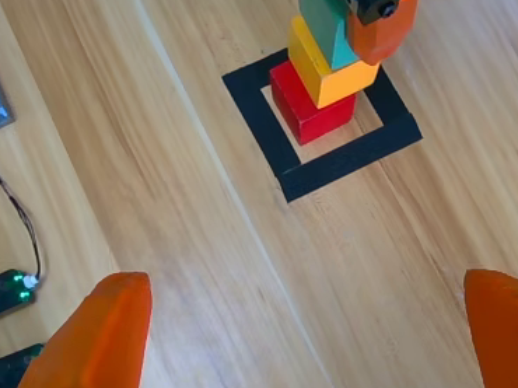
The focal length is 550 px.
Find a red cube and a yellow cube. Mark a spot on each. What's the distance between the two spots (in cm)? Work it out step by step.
Red cube: pixel (307, 121), depth: about 34.0 cm
Yellow cube: pixel (329, 86), depth: about 30.6 cm
Difference across the image: about 1.6 cm
Depth difference = 34.0 - 30.6 = 3.4 cm
Total distance = sqrt(difference across the image^2 + depth difference^2) = sqrt(1.6^2 + 3.4^2) = 3.8 cm
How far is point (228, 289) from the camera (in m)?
0.360
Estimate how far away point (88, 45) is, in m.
0.388
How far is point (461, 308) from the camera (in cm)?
35.6
